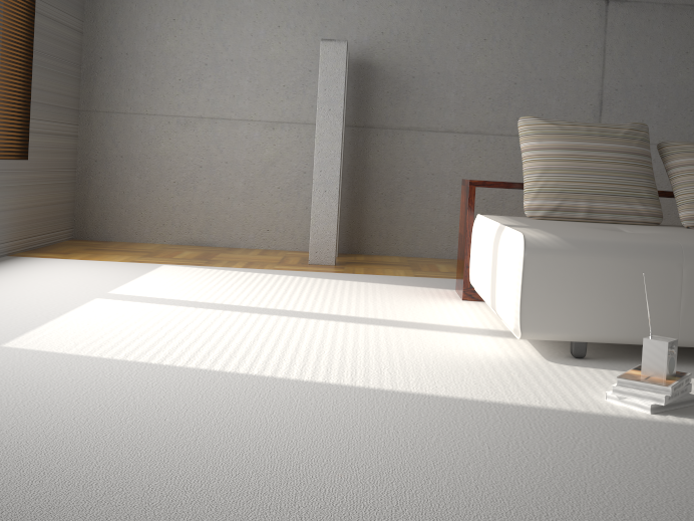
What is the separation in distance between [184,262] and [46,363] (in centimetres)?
320

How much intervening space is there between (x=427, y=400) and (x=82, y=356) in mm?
1318

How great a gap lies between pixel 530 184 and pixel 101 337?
8.11ft

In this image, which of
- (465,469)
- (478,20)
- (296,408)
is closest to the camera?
(465,469)

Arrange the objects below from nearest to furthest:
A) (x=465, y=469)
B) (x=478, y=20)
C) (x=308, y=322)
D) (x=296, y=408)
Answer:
(x=465, y=469) < (x=296, y=408) < (x=308, y=322) < (x=478, y=20)

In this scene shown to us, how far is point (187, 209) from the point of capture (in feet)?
25.1

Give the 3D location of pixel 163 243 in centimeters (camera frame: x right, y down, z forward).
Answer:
(-155, -15, 767)

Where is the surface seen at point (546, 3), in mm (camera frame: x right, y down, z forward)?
(1708, -2203, 7382)

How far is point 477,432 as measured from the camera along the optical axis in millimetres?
2655

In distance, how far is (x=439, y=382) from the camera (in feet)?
10.6

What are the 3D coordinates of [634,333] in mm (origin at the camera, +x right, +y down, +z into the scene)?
(1192, 305, 3648)

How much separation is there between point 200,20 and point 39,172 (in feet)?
6.07

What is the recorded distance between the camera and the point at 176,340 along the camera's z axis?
376cm

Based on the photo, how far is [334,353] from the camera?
3.64 m

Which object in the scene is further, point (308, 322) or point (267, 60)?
point (267, 60)

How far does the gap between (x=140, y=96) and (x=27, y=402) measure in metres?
5.15

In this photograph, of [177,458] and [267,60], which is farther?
[267,60]

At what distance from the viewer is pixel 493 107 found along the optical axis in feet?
24.6

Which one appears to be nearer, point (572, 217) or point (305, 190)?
point (572, 217)

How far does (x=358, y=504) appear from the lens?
6.79ft

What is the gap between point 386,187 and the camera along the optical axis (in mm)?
7579

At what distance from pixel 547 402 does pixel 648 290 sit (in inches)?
35.2

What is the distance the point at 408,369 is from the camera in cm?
342
